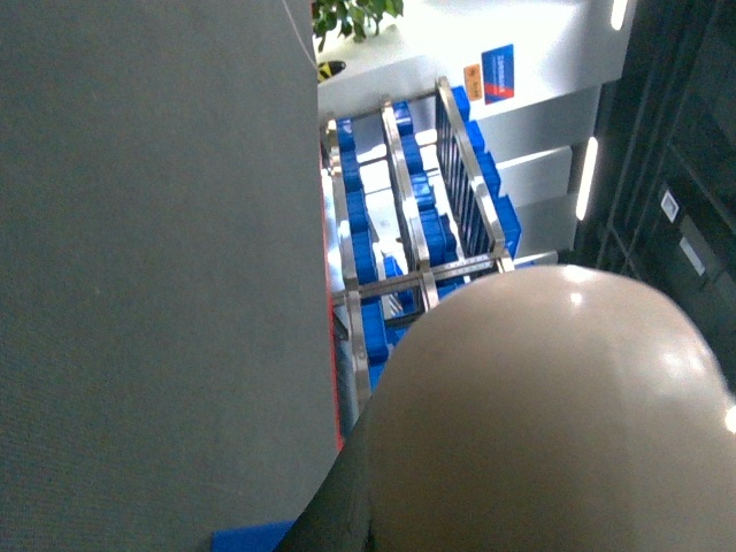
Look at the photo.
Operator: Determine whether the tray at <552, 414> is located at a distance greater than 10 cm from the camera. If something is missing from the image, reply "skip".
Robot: No.
